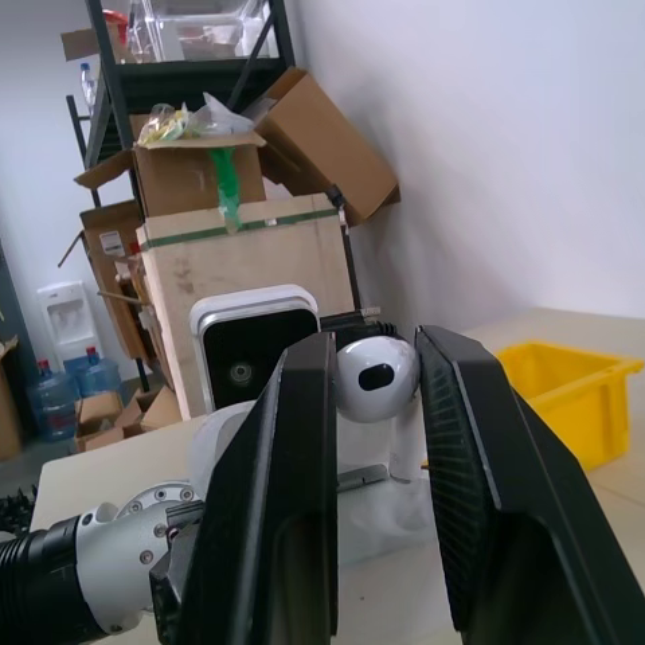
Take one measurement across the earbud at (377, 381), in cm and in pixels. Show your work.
Physical size: about 1.5 cm
Edge pixels: (377, 336), (377, 421)
Size in the image = 421 - 336 = 85 px
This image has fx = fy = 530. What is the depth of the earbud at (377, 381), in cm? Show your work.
Distance = focal length * physical size / size in the image = 530 * 1.5 / 85 = 9.4 cm
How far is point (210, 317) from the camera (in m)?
0.197
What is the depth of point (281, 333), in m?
0.205
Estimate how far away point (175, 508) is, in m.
0.226
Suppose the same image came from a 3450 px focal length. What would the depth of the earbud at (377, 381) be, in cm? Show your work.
Distance = focal length * physical size / size in the image = 3450 * 1.5 / 85 = 60.9 cm
